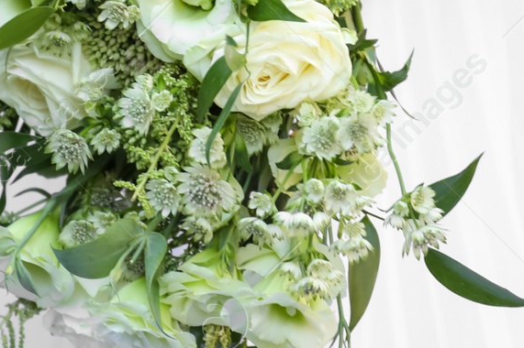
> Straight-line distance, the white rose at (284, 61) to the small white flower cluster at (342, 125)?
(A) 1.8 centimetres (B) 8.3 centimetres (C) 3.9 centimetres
C
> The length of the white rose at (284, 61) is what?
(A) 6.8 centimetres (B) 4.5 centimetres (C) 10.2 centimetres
A
